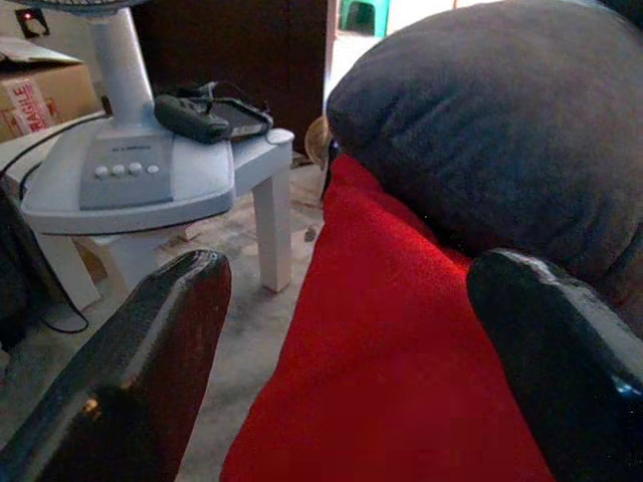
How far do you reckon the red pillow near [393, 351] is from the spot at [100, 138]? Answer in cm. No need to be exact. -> 48 centimeters
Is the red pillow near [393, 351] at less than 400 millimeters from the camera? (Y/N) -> Y
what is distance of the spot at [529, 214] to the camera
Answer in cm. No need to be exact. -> 25 centimeters
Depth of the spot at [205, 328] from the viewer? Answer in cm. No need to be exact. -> 9 centimeters
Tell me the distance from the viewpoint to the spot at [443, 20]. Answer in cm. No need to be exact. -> 33 centimeters
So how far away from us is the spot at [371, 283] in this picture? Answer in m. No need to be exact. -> 0.26 meters
